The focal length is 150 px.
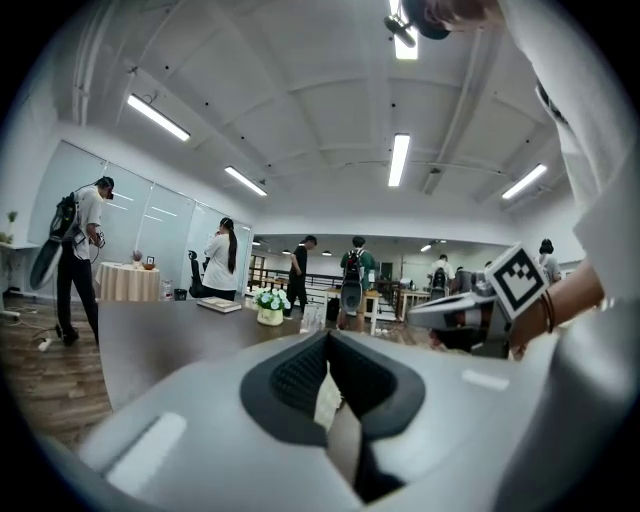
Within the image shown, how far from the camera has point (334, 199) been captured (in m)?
4.182

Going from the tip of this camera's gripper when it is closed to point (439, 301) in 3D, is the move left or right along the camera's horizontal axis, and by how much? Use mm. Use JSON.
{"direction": "right", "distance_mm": 181}

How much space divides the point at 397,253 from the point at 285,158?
471.2 cm

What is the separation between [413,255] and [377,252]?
1383 mm

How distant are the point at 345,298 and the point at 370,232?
2.207 metres

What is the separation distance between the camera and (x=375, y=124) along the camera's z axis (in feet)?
7.047

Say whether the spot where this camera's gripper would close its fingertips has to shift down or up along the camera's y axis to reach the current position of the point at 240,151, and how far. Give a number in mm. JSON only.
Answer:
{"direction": "up", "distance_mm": 2330}

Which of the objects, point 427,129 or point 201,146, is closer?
point 427,129

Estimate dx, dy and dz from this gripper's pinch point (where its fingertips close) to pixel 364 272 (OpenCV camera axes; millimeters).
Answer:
(613, 205, 2097)

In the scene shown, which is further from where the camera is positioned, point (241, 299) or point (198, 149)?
point (241, 299)

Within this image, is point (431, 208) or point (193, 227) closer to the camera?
point (193, 227)

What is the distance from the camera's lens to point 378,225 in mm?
3712

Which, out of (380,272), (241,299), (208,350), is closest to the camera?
(208,350)

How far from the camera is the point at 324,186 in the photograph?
4342 mm

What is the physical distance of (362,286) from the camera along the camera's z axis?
216.5 centimetres

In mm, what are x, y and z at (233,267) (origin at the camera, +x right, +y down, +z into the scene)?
(-1108, 152, 1710)

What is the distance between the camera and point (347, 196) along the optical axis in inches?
160.73

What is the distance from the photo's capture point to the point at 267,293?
703 mm

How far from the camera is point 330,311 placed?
3036 mm

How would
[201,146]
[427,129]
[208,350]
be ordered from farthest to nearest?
[201,146]
[427,129]
[208,350]

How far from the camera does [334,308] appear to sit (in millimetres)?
3072

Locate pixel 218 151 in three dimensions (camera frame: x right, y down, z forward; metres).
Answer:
(-2.518, -2.508, 2.785)

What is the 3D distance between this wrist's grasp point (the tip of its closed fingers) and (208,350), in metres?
0.486

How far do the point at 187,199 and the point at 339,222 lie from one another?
379.6 cm

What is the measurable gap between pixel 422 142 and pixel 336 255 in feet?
12.355

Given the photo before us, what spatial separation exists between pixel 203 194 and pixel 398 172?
4275mm

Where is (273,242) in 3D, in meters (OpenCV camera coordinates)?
(-1.886, -0.488, 5.586)
